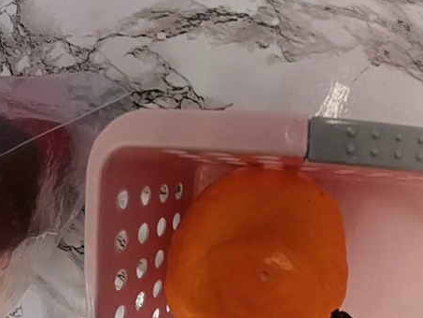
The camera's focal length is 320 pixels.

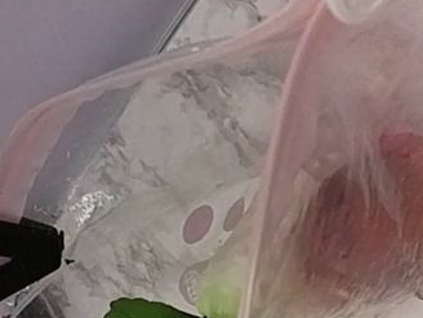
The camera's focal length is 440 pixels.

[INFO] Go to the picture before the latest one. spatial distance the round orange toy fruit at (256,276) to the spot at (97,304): 5.6 cm.
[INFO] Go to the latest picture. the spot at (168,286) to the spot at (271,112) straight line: 21.4 cm.
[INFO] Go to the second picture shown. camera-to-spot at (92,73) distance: 61.8 cm.
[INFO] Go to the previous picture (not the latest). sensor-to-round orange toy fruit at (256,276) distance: 10.8 cm.
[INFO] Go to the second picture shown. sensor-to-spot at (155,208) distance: 51.3 cm.
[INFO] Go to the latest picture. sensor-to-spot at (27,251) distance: 14.9 cm.
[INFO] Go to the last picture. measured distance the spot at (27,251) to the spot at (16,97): 47.3 cm.
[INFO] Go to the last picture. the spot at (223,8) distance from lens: 56.0 cm.
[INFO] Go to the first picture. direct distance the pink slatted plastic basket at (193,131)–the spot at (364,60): 11.5 cm.
